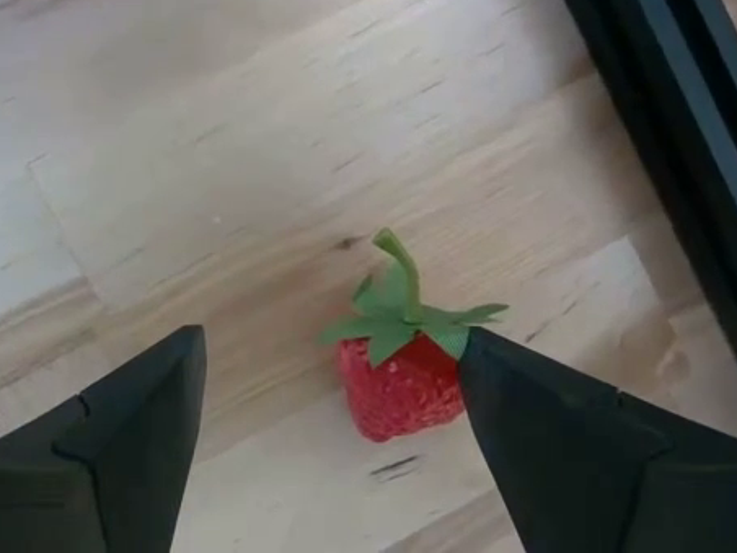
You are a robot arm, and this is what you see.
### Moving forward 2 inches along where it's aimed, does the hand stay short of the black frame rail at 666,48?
No

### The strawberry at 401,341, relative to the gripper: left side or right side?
Easy: right.

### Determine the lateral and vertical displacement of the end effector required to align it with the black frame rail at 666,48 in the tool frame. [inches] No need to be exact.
The move is 3 inches right and 2 inches up.

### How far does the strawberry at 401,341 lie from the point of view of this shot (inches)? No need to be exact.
5 inches or so.

